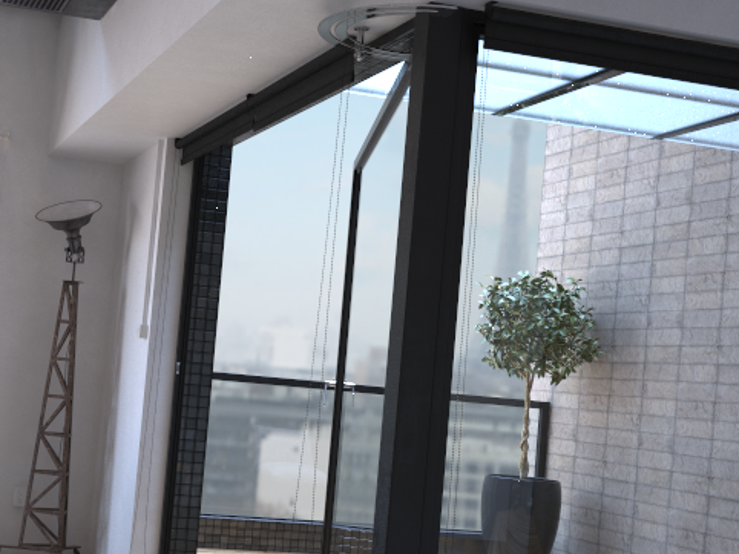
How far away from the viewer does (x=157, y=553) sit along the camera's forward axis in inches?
236

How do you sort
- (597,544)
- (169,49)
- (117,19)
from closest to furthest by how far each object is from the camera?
1. (597,544)
2. (169,49)
3. (117,19)

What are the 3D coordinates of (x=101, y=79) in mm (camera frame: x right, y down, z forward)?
(-1105, -820, 5566)

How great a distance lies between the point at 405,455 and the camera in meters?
3.66

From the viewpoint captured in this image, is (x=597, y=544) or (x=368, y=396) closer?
(x=597, y=544)

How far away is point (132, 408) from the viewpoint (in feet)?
20.3

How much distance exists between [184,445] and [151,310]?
628 millimetres

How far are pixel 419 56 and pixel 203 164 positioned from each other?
253 centimetres

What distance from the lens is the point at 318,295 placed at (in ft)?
146

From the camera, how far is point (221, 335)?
44.1m

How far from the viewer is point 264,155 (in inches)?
1762

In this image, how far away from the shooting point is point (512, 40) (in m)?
3.77

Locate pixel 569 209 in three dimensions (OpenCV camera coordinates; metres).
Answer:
(0.56, -0.19, 3.93)

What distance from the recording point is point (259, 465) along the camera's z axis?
8.38 meters

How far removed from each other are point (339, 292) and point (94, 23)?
38.6 m

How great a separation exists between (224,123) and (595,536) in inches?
93.0

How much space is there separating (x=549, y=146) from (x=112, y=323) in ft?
11.4

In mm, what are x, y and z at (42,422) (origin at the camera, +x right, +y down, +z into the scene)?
(-1613, 719, 6572)

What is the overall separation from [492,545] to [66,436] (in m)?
3.27

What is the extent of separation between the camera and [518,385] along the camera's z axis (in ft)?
12.6

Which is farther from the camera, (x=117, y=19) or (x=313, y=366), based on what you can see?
(x=313, y=366)

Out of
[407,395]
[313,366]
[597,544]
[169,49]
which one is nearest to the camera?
[407,395]

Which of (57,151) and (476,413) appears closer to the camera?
(476,413)
